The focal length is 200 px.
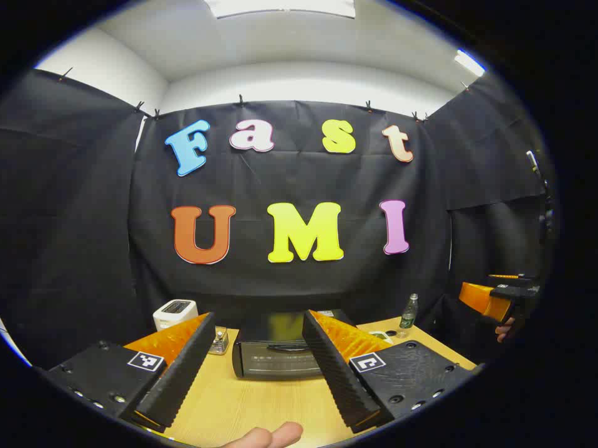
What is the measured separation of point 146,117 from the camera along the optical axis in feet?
2.62

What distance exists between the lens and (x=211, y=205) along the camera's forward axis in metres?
0.81

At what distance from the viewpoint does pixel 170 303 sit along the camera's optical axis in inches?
23.01

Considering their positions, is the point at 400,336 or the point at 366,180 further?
the point at 366,180

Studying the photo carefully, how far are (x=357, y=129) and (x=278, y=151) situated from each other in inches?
19.35

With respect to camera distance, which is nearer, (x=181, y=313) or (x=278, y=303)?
(x=181, y=313)

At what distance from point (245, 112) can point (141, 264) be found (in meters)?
1.06

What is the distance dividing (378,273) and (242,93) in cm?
139.5

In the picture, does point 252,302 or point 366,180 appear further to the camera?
point 366,180

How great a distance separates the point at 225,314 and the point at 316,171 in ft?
2.74

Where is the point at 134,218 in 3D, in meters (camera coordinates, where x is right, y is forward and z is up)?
(-0.762, 0.697, 0.034)

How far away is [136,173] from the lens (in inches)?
28.74

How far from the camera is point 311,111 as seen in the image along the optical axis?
958 millimetres

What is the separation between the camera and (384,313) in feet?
2.68

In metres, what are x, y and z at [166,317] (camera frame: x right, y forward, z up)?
(-0.408, 0.462, -0.345)

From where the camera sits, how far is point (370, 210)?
0.89 meters

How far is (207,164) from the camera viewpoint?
2.726ft

